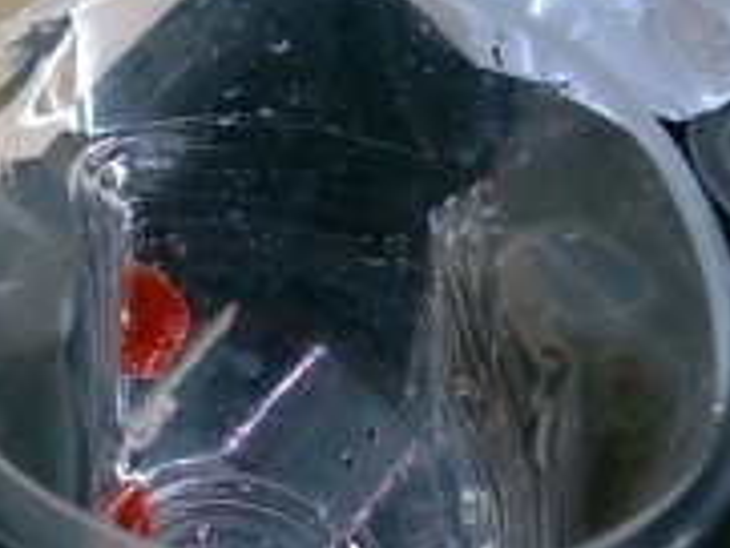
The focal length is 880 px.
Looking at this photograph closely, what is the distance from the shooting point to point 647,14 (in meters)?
0.233

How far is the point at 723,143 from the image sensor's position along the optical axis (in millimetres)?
331

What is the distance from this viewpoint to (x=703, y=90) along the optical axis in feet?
0.829

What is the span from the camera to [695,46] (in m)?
0.237
